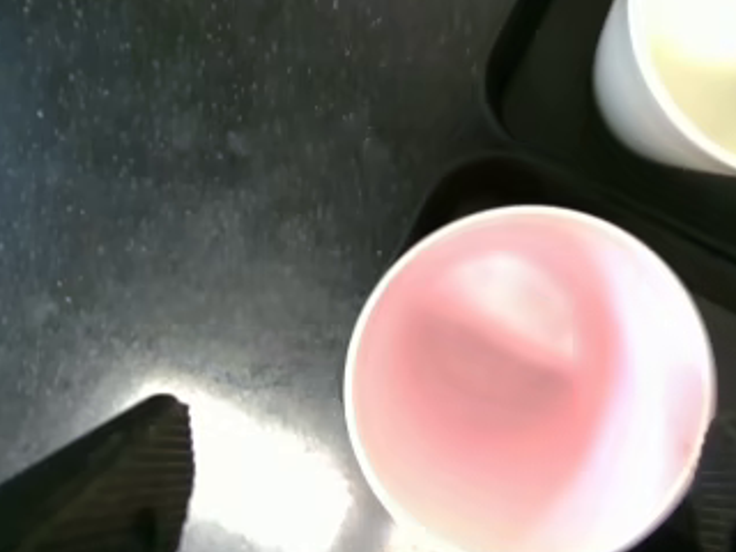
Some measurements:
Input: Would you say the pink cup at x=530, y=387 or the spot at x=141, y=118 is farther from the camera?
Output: spot at x=141, y=118
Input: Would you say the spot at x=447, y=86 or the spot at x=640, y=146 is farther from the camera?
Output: spot at x=447, y=86
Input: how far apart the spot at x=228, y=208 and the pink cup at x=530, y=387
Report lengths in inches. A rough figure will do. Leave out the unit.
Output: 5
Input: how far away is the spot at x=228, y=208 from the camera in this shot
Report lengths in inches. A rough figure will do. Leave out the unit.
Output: 10
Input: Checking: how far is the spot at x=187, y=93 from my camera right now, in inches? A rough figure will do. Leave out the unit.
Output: 10
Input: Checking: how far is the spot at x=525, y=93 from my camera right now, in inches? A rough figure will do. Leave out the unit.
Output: 9
